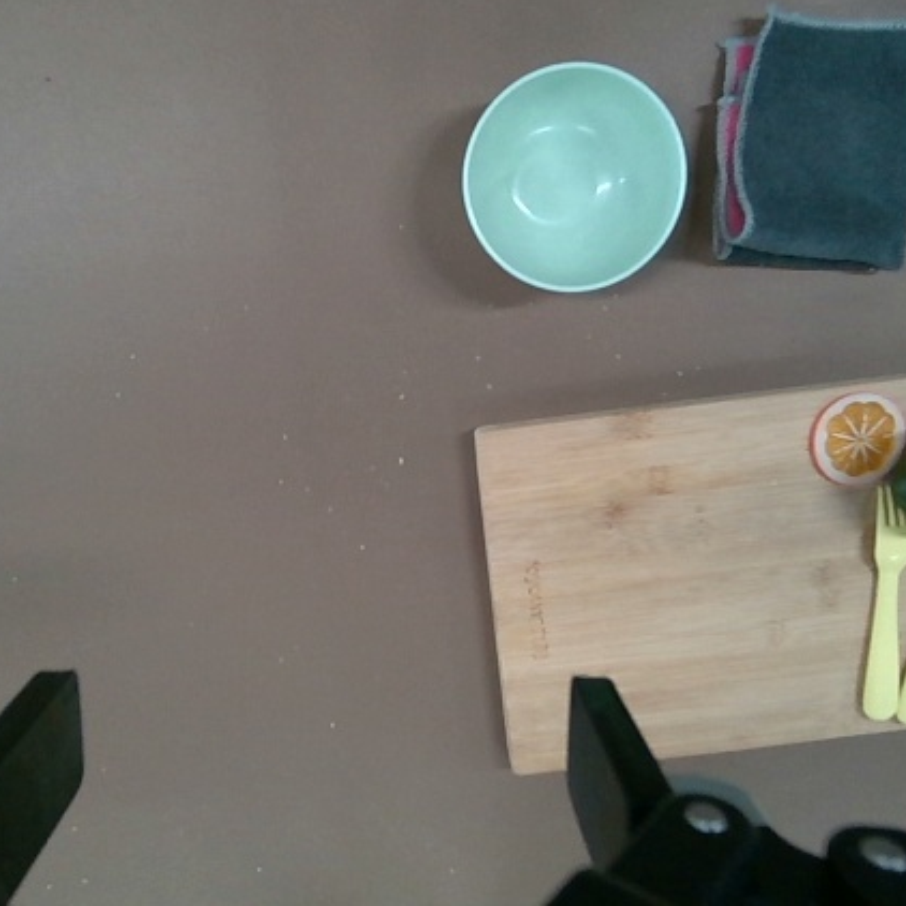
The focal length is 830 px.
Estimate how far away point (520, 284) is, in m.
0.503
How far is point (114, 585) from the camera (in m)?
0.541
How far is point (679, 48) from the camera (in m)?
0.477
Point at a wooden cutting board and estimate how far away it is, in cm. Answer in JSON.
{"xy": [675, 557], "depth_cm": 51.8}
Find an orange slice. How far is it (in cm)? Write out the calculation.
Location: (861, 428)
Opposite edges: (858, 393), (858, 486)
Size in the image = 486 - 393 = 93 px
True size ≈ 5.7 cm
Depth = focal length * true size / size in the image = 830 * 5.7 / 93 = 50.9 cm
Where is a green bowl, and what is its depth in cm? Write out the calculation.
Location: (576, 164)
Opposite edges: (575, 63), (575, 290)
Size in the image = 290 - 63 = 227 px
True size ≈ 11.9 cm
Depth = focal length * true size / size in the image = 830 * 11.9 / 227 = 43.5 cm
